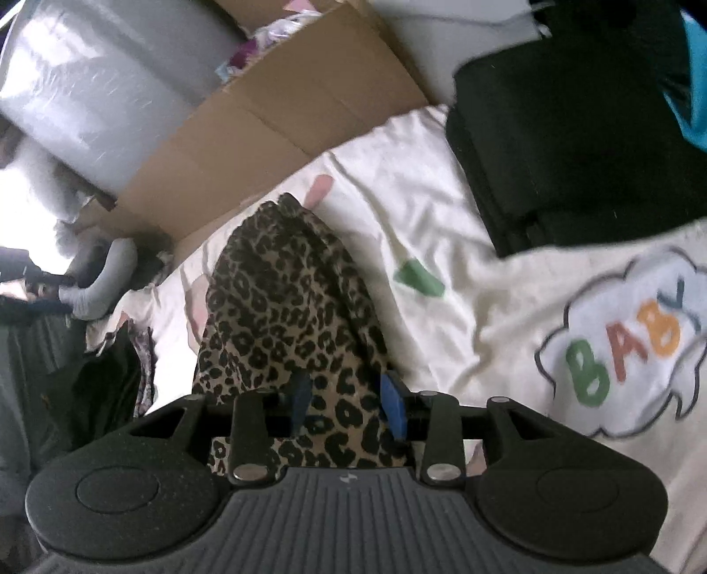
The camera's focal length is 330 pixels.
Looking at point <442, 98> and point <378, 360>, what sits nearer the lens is point <378, 360>.
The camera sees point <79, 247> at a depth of 28.8 inches.
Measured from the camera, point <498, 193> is 9.9 inches away.
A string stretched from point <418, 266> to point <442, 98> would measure 11.4 inches.
